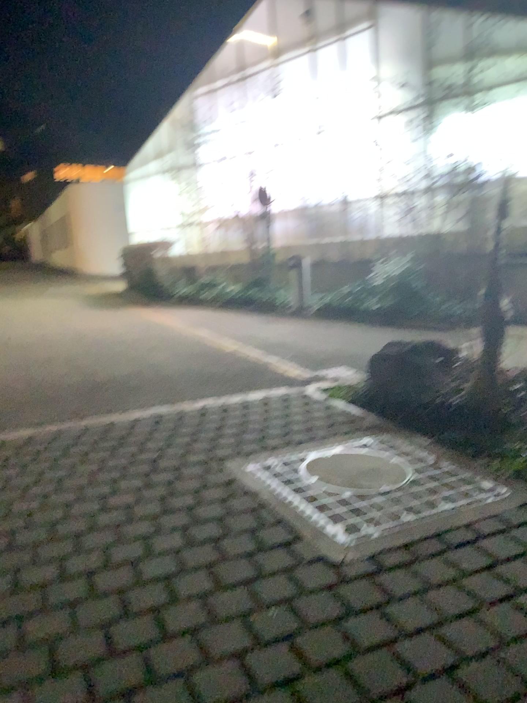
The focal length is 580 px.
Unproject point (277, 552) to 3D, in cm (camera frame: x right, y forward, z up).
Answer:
(7, 273, -97)

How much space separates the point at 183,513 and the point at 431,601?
4.49 feet

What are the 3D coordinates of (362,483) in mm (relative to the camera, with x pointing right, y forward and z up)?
(592, 3463, -826)

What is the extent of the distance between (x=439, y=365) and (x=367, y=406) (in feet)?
2.21

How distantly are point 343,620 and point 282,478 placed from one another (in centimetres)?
134

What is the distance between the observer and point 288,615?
2.28 m

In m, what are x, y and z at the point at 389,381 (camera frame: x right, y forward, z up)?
(1.07, 4.92, -0.32)

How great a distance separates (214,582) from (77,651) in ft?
1.98

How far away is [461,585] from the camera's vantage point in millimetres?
2473

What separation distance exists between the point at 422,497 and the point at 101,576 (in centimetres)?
177

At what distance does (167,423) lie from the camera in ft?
15.1

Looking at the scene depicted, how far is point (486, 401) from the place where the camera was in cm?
441

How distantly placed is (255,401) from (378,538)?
86.5 inches

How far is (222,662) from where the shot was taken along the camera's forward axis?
6.67 feet

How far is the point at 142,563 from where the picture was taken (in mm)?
2684

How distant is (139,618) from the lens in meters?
2.29

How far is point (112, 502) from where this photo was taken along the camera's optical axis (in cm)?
332

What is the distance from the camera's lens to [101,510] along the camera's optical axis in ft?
10.6
